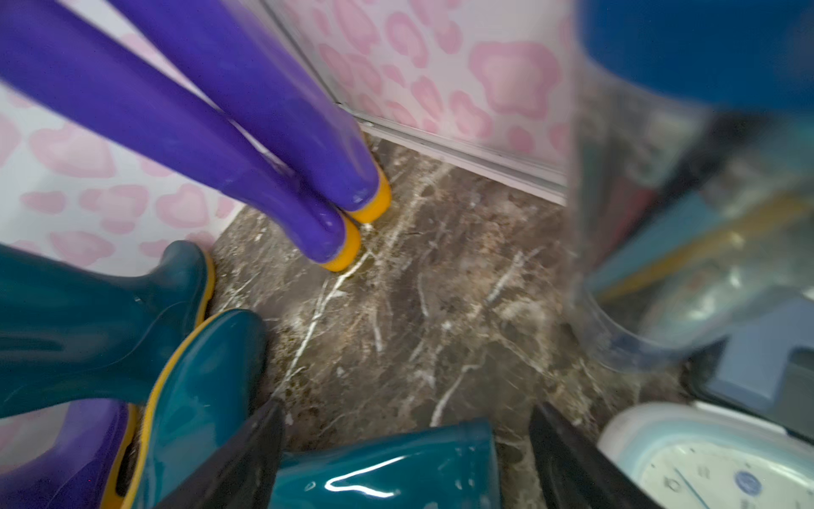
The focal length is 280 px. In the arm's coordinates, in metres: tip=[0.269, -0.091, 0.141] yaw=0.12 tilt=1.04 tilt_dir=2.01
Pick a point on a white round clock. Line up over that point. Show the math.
White round clock: at (704, 466)
Where the gripper would land: (497, 420)
Error right in the image ≈ 0.098 m
Error up in the image ≈ -0.017 m
Image right, in the arm's axes = (cos(yaw), sin(yaw)) = (cos(0.12), sin(0.12)) = (0.993, 0.120)
Image up, in the arm's axes = (-sin(yaw), cos(yaw)) = (-0.120, 0.993)
Move = error right × image right + error up × image up = 0.098 × (0.993, 0.120) + (-0.017) × (-0.120, 0.993) = (0.099, -0.005) m
Goal = tip + move = (0.269, -0.091) + (0.099, -0.005) = (0.368, -0.096) m
Length of the move = √(0.099² + (-0.005)²) = 0.099 m
Lined up before the move (within 0.02 m)? 0.099 ≥ 0.02, so no
